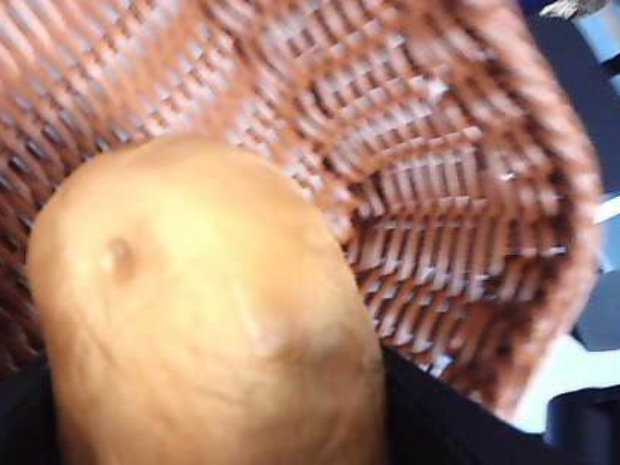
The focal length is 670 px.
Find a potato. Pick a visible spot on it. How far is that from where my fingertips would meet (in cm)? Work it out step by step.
Where the fingertips would meet: pixel (217, 364), depth ≈ 13.3 cm
Potato: pixel (215, 359), depth ≈ 8.9 cm
Ahead = object depth − fingertip depth = 8.9 − 13.3 = -4.4 cm
Right of the fingertips ≈ 0.0 cm
Down from the fingertips ≈ -0.9 cm
Distance = √(ahead² + right² + down²) = √((-4.4)² + 0.0² + (-0.9)²) = 4.5 cm
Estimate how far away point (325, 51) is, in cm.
21.4
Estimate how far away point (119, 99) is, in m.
0.20
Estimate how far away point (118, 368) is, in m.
0.10
